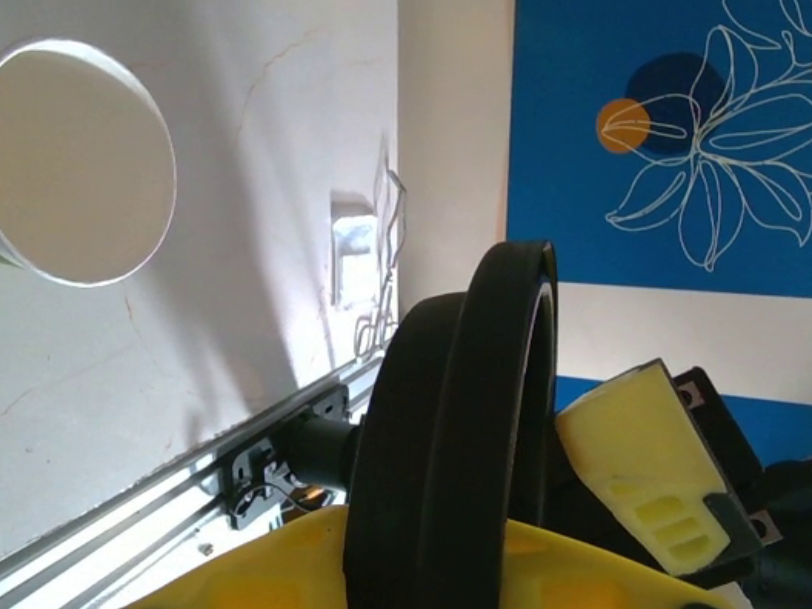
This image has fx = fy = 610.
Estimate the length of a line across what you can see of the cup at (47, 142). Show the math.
Physical size ≈ 8.1 cm
Endpoints: (47, 39), (47, 277)
Apparent size = 277 − 39 = 238 px
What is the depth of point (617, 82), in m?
0.694
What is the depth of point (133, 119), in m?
0.243
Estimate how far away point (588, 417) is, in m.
0.147
